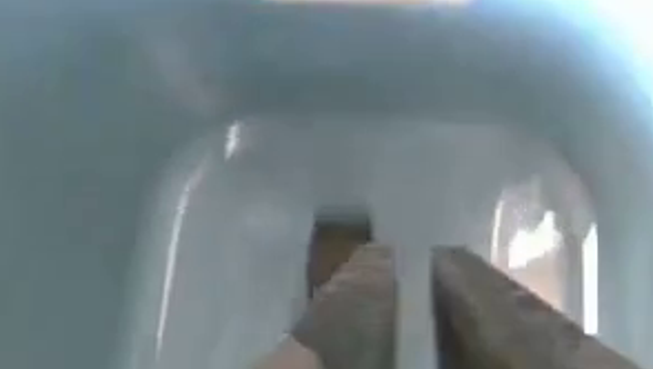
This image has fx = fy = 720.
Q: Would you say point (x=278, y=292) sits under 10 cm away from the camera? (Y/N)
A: N
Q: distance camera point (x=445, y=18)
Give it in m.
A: I'd estimate 0.186 m.
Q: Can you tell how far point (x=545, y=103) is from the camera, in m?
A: Approximately 0.214 m.
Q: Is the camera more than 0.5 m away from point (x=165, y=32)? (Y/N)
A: N
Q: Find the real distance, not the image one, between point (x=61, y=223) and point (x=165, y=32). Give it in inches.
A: ~2.4 in
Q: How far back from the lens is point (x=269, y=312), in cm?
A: About 23.5 cm.
